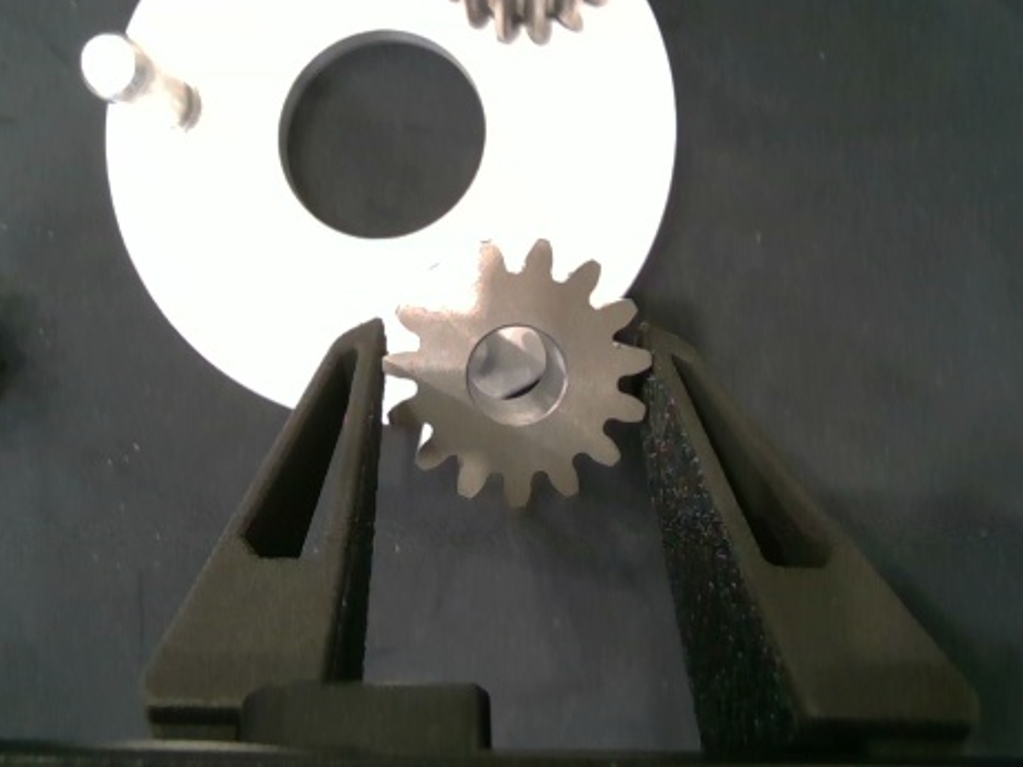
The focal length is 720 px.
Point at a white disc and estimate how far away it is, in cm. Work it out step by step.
Position in the image: (264, 281)
Opposite edges: (111, 188), (668, 188)
Size in the image = 668 − 111 = 557 px
Physical size ≈ 13.6 cm
Depth = focal length × physical size / size in the image = 720 × 13.6 / 557 = 17.6 cm
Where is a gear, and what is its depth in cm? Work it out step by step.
Position in the image: (529, 403)
Opposite edges: (415, 455), (617, 301)
Size in the image = √((617 − 415)² + (455 − 301)²) = 254 px
Physical size ≈ 3.8 cm
Depth = focal length × physical size / size in the image = 720 × 3.8 / 254 = 10.8 cm
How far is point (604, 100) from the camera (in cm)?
16.7
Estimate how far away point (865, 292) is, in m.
0.172
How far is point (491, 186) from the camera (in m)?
0.170
